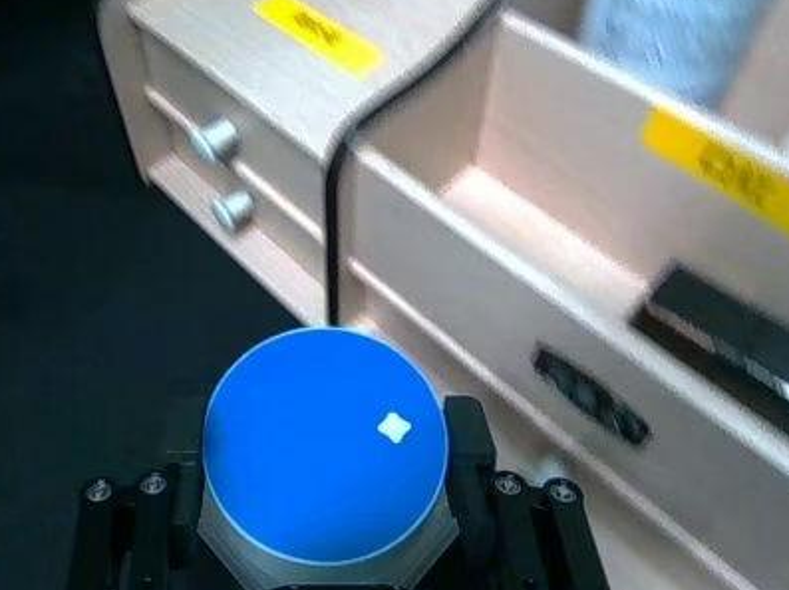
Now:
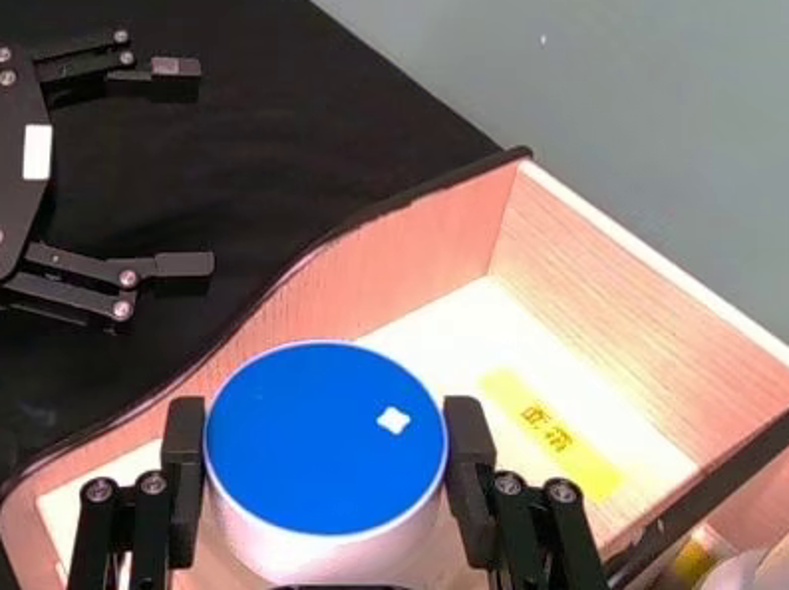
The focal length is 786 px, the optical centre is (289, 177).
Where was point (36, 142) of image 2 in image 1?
out of view
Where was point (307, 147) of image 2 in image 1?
out of view
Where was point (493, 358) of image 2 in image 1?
out of view
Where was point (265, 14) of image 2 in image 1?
out of view
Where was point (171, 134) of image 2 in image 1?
out of view
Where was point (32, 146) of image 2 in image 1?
out of view
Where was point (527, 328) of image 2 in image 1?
out of view
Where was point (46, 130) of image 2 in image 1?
out of view
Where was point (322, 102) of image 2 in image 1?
out of view
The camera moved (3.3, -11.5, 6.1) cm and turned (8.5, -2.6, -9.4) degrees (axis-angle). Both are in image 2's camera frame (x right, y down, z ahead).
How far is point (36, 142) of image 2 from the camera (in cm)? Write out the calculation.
Same point in image 1: out of view, so can't triangulate
Depth by eye ≈ 25.4 cm
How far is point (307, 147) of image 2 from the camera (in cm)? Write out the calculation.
Same point in image 1: out of view, so can't triangulate
Depth by eye ≈ 49.6 cm
